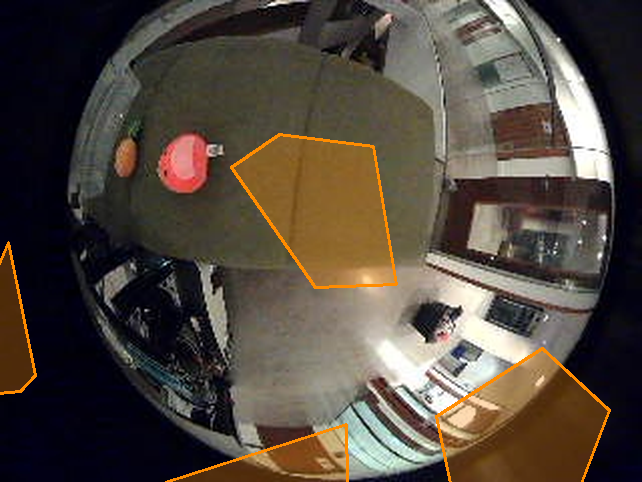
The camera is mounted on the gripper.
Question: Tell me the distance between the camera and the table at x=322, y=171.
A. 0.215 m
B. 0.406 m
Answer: B. 0.406 m

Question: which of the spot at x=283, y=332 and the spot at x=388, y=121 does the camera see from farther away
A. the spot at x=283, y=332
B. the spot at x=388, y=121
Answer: A. the spot at x=283, y=332

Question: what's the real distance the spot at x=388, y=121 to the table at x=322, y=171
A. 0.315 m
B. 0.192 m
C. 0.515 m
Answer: A. 0.315 m

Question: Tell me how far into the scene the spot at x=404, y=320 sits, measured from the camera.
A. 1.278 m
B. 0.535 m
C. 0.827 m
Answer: A. 1.278 m

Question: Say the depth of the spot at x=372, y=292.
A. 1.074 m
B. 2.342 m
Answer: A. 1.074 m

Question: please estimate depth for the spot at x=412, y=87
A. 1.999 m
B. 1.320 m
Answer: A. 1.999 m

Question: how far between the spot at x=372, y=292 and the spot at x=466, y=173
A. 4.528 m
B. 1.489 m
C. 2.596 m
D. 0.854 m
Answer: B. 1.489 m

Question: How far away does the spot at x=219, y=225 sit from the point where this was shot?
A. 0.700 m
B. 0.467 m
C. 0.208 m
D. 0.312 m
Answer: D. 0.312 m

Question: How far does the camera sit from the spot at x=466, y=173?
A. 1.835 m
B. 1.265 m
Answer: B. 1.265 m

